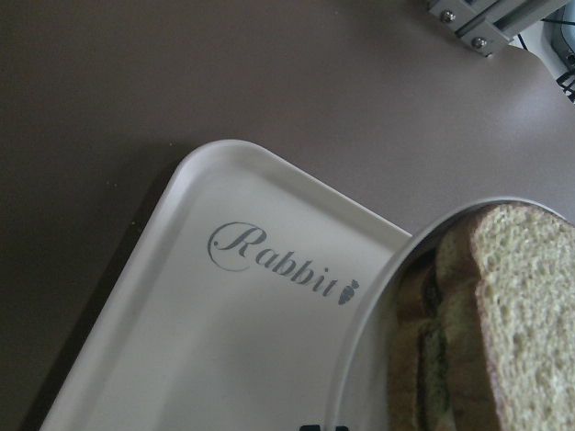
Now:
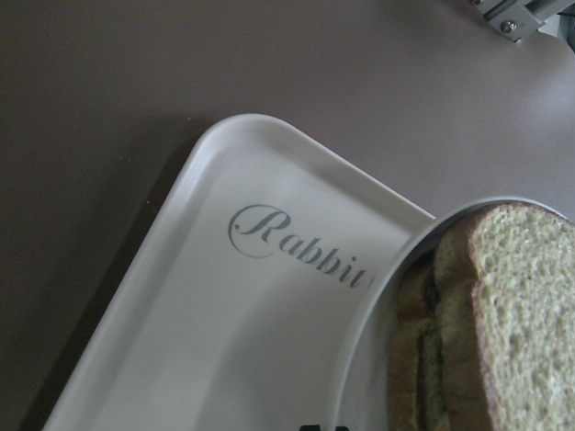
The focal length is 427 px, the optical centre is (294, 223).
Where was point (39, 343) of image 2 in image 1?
[36, 353]
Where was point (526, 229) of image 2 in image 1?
moved
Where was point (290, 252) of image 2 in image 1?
[266, 265]
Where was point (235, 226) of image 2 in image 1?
[214, 242]
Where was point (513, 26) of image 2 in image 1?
[484, 42]
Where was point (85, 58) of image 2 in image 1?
[75, 93]
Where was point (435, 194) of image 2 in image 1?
[406, 206]
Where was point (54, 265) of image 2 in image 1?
[49, 282]
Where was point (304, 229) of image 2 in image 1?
[279, 243]
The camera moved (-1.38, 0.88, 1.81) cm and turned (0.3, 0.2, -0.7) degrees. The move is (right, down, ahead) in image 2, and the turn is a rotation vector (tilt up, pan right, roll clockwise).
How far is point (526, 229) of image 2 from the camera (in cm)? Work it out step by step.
Same point in image 1: it moved, so can't triangulate
Depth ≈ 17.3 cm
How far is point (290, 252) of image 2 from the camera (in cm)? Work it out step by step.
Same point in image 1: (266, 265)
Lens distortion: small
Without the rotation = (266, 265) rotated by (-0.3, -0.2, 0.7) degrees = (264, 267)
Shift in x = 264 − 290 = -26 px
Pixels from centre = 264 − 294 = -30 px
Depth = (focal length × move right − pixels from centre × move ahead) / shift = (427 × (-1.38) − (-30) × 1.81) / (-26) = (-589.26 − (-54.3)) / (-26) = -534.96 / (-26) = 20.6 cm
